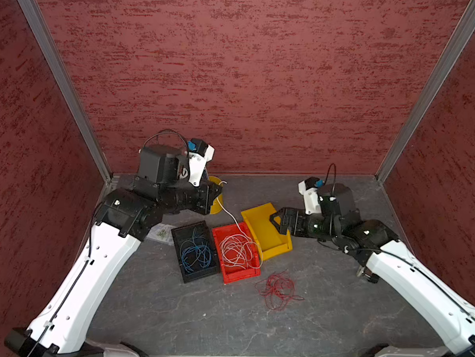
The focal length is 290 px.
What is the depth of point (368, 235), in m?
0.530
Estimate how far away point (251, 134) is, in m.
1.112
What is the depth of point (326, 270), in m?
0.961
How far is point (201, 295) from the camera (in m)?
0.902
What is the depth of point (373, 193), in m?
1.193
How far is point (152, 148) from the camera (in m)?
0.485
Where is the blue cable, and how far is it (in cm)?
(199, 256), 95.0 cm
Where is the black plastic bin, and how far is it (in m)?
(196, 247), 0.977 m
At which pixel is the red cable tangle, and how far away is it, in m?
(277, 290), 0.915 m
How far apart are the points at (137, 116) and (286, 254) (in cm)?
73.0
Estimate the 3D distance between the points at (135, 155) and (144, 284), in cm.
54.7
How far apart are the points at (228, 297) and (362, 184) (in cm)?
75.0
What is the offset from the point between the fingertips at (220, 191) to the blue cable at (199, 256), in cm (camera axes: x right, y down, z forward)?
-8.0, 20.5, 27.5
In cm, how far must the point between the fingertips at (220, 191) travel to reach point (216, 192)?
1.4
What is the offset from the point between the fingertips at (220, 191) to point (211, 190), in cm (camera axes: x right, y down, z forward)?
-1.4, 0.3, -10.1
